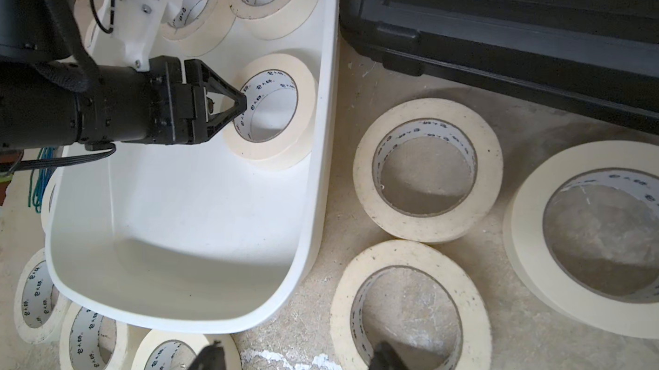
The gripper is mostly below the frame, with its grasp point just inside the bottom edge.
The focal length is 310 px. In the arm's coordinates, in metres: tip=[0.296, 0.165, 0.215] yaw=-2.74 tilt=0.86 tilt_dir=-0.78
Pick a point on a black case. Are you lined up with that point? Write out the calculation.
Black case: pixel (576, 8)
Spot straight below the gripper: (390, 317)
Gap right in the image ≈ 0.144 m
Gap up in the image ≈ 0.184 m
Image right, in the arm's axes = (cos(yaw), sin(yaw)) = (cos(-2.74), sin(-2.74)) = (-0.920, -0.391)
Image up, in the arm's axes = (-sin(yaw), cos(yaw)) = (0.391, -0.920)
Move = gap right * image right + gap up * image up = 0.144 * (-0.920, -0.391) + 0.184 * (0.391, -0.920) = (-0.061, -0.226) m
Target = tip + move = (0.296, 0.165) + (-0.061, -0.226) = (0.235, -0.061) m
Distance to move = sqrt((-0.061)^2 + (-0.226)^2) = 0.234 m
Lined up (within 0.02 m)? 0.234 >= 0.02, so no
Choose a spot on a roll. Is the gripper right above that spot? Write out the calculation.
Roll: pixel (440, 118)
Spot straight below the gripper: (390, 317)
Gap right in the image ≈ 0.058 m
Gap up in the image ≈ 0.148 m
Image right, in the arm's axes = (cos(yaw), sin(yaw)) = (cos(-2.74), sin(-2.74)) = (-0.920, -0.391)
Image up, in the arm's axes = (-sin(yaw), cos(yaw)) = (0.391, -0.920)
Move = gap right * image right + gap up * image up = 0.058 * (-0.920, -0.391) + 0.148 * (0.391, -0.920) = (0.005, -0.159) m
Target = tip + move = (0.296, 0.165) + (0.005, -0.159) = (0.301, 0.006) m
Distance to move = sqrt(0.005^2 + (-0.159)^2) = 0.159 m
Lined up (within 0.02 m)? 0.159 >= 0.02, so no
